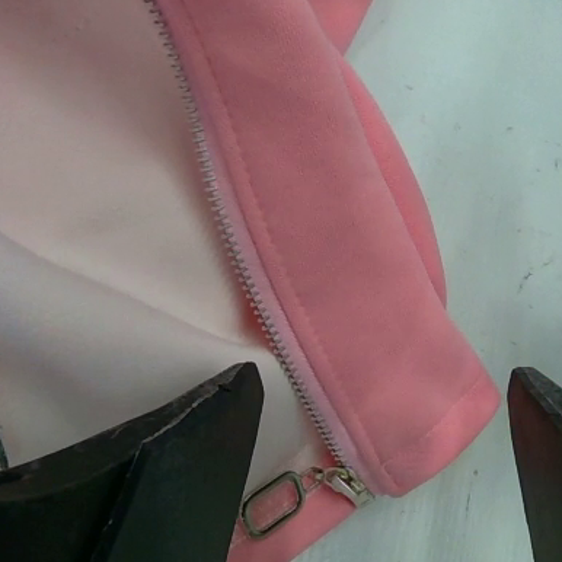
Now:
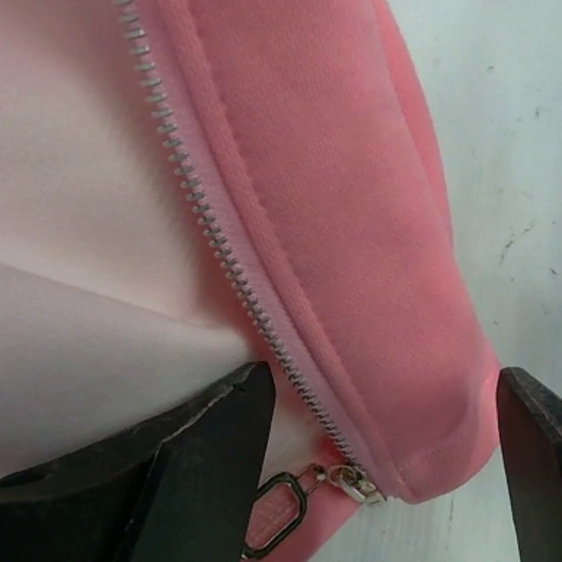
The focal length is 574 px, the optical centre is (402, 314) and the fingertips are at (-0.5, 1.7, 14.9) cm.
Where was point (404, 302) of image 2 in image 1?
[381, 319]
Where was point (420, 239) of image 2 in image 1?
[395, 270]
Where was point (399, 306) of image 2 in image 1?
[378, 323]
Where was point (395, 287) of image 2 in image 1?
[374, 307]
